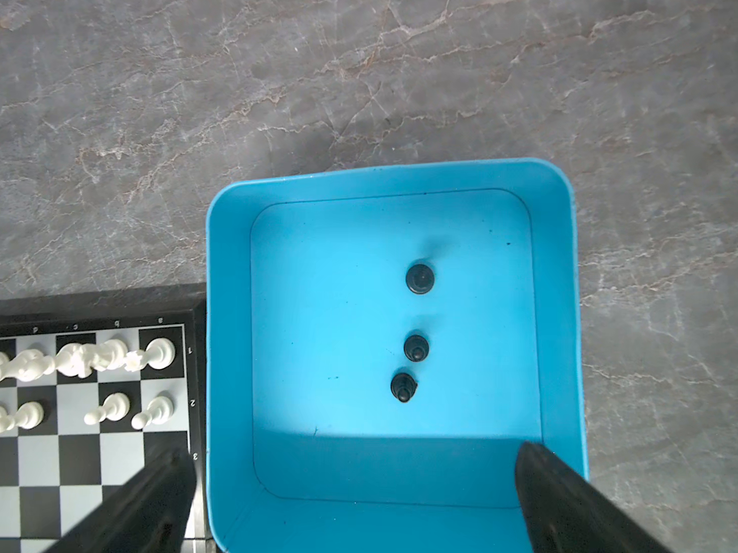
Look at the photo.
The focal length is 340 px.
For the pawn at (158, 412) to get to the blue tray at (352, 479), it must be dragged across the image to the right.
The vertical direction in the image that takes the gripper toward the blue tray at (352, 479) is down.
